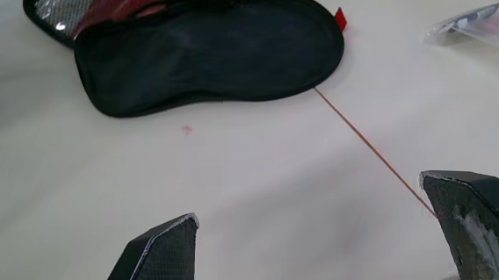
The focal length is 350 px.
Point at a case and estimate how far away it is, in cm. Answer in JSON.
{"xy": [208, 54], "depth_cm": 35.3}
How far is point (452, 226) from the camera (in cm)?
8.6
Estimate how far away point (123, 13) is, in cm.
37.4
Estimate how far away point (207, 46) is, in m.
0.361
